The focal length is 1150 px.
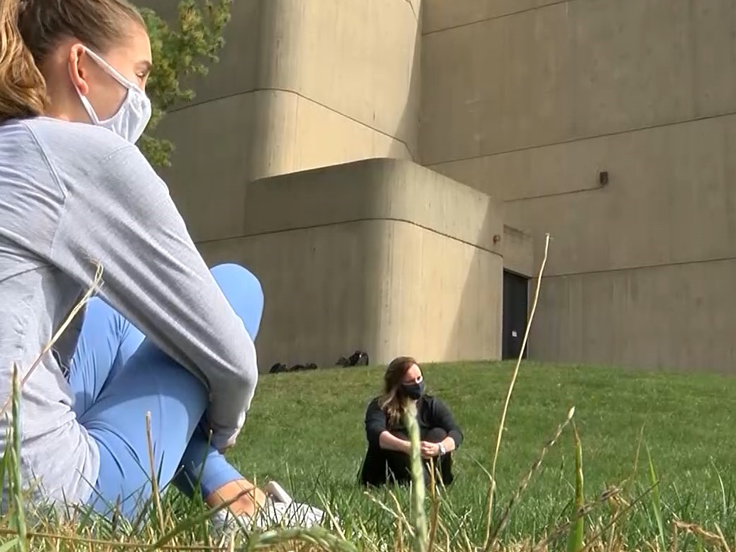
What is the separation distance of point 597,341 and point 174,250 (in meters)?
21.3

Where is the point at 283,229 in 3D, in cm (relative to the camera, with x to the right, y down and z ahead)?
(-156, -86, 2123)

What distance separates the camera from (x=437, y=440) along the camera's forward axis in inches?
267

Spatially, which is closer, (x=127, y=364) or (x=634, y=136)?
(x=127, y=364)

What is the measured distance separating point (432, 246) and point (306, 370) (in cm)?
322

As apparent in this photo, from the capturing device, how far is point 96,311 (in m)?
2.35

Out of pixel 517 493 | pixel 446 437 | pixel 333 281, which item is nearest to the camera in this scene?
pixel 517 493

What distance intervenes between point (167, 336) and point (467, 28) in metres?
23.4

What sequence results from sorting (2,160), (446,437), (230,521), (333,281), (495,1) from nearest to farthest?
(230,521) → (2,160) → (446,437) → (333,281) → (495,1)

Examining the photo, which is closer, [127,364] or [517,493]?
[517,493]

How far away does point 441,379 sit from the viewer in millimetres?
16551

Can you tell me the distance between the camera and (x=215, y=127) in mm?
22399

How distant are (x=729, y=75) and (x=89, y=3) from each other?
21.2 meters

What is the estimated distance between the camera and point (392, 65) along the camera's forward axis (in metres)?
24.0

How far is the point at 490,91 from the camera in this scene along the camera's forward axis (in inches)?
962

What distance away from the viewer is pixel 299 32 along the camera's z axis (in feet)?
72.0

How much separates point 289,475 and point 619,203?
1928cm

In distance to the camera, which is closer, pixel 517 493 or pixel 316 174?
pixel 517 493

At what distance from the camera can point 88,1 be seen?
2.29 metres

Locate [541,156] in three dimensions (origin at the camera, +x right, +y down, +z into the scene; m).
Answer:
(3.56, -2.46, 23.70)

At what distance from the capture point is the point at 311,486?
14.1ft

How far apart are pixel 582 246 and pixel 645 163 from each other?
203cm

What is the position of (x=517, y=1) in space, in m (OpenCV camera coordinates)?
(3.14, -5.78, 24.08)
